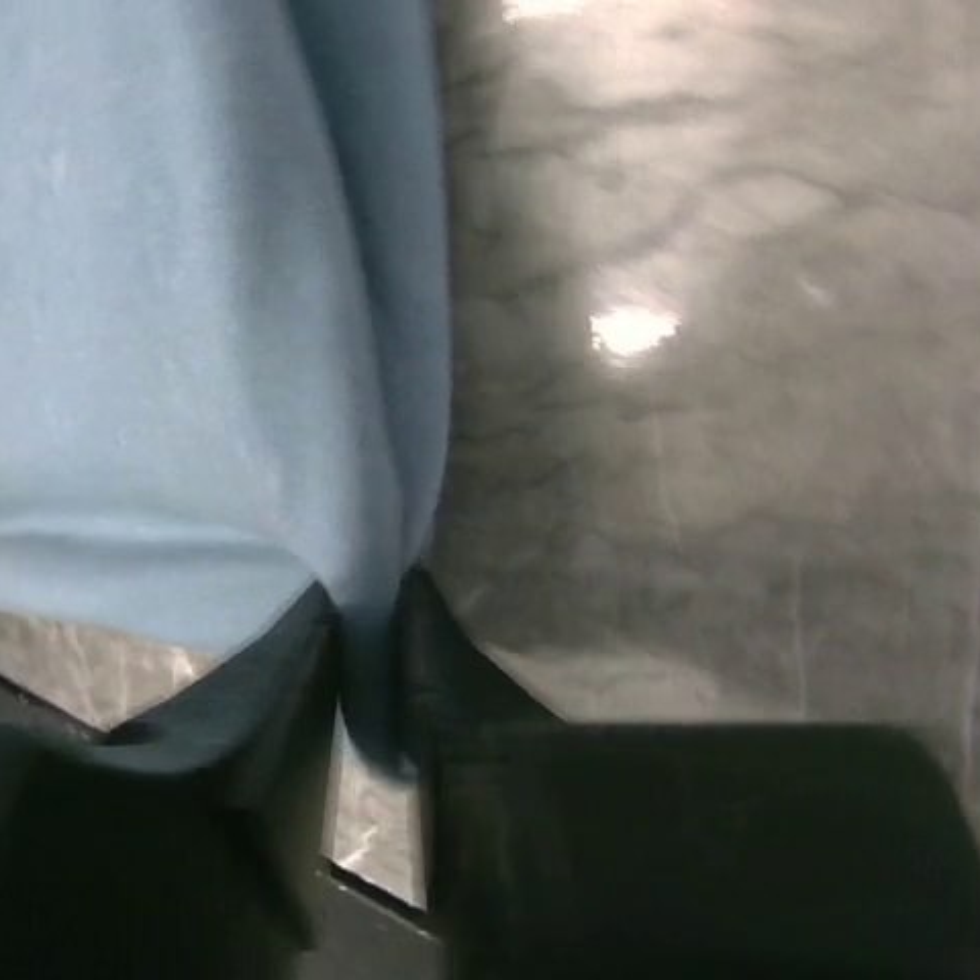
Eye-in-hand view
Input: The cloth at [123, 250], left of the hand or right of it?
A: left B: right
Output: A: left
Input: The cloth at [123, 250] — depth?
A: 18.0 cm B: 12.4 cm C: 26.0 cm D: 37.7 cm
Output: A: 18.0 cm
